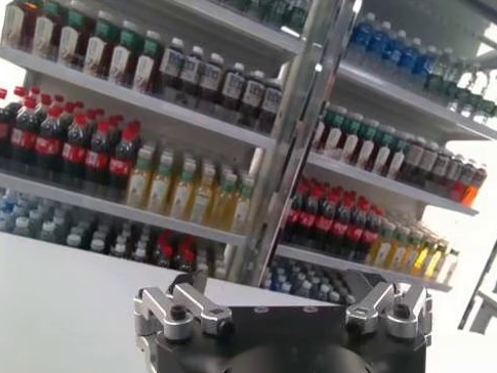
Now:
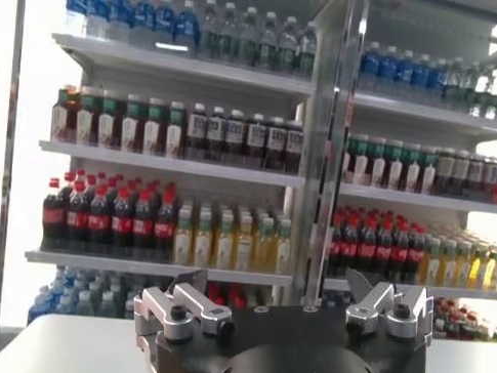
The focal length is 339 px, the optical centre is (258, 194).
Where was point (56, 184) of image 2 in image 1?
[3, 96]
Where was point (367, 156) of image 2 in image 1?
[341, 130]
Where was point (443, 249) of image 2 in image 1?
[396, 235]
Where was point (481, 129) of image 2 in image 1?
[454, 125]
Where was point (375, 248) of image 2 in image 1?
[332, 223]
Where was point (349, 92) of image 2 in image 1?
[335, 61]
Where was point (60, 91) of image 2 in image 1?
out of view
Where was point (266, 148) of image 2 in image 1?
[241, 101]
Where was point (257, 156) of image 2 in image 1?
[230, 108]
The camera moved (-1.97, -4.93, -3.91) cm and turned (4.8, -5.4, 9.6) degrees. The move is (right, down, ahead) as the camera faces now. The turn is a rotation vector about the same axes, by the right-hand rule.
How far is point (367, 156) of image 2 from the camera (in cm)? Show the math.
Same point in image 1: (341, 130)
Lens distortion: small
With the camera's turn undone = (341, 130) rotated by (-4.8, 5.4, -9.6) degrees = (364, 142)
Parallax in y = 142 - 156 = -14 px
Pixels from centre = 142 - 194 = -52 px
Depth = (focal length · move down - pixels from centre · move ahead) / parallax = (339 · (-4.93) - (-52) · (-3.91)) / (-14) = (-1671.27 - 203.32) / (-14) = -1874.59 / (-14) = 133.9 cm
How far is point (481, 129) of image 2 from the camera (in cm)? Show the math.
Same point in image 1: (454, 125)
Lens distortion: small
With the camera's turn undone = (454, 125) rotated by (-4.8, 5.4, -9.6) degrees = (482, 115)
Parallax in y = 115 - 129 = -14 px
Pixels from centre = 115 - 194 = -79 px
Depth = (focal length · move down - pixels from centre · move ahead) / parallax = (339 · (-4.93) - (-79) · (-3.91)) / (-14) = (-1671.27 - 308.89) / (-14) = -1980.16 / (-14) = 141.4 cm
